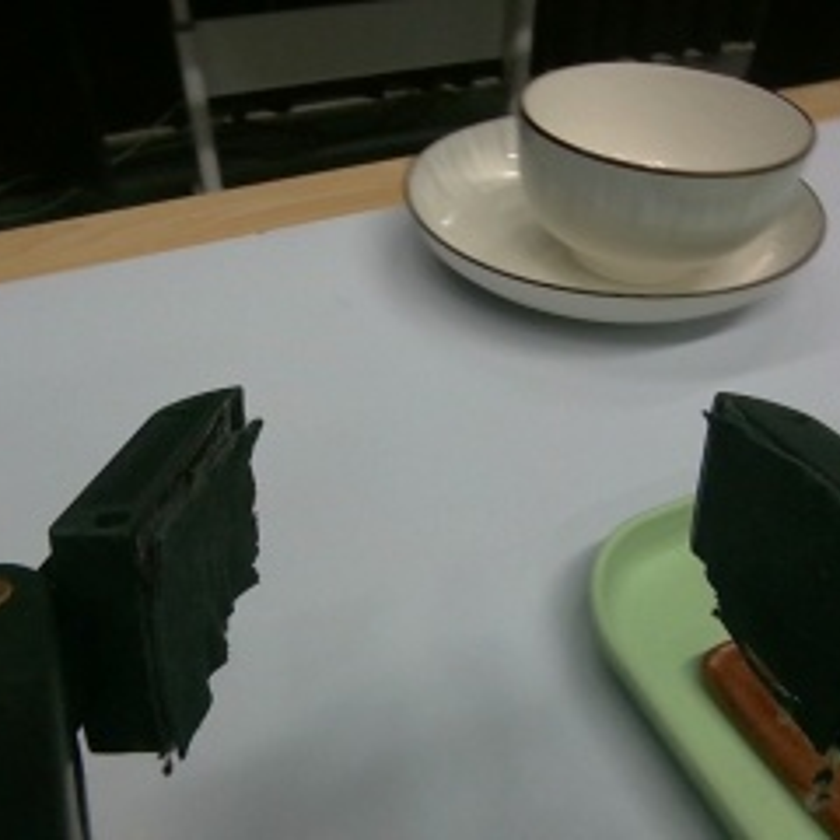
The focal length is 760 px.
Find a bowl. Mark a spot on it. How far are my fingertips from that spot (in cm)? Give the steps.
Where the fingertips would meet: at (471, 471), depth ≈ 11.4 cm
Bowl: at (666, 148), depth ≈ 33.4 cm
Forward = object depth - fingertip depth = 33.4 - 11.4 = 22.0 cm
Right of the fingertips ≈ 10.5 cm
Down from the fingertips ≈ -12.7 cm
Distance = √(forward² + right² + down²) = √(22.0² + 10.5² + (-12.7)²) = 27.5 cm
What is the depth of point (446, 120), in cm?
213.2
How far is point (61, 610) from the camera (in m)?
0.068
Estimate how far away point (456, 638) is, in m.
0.207
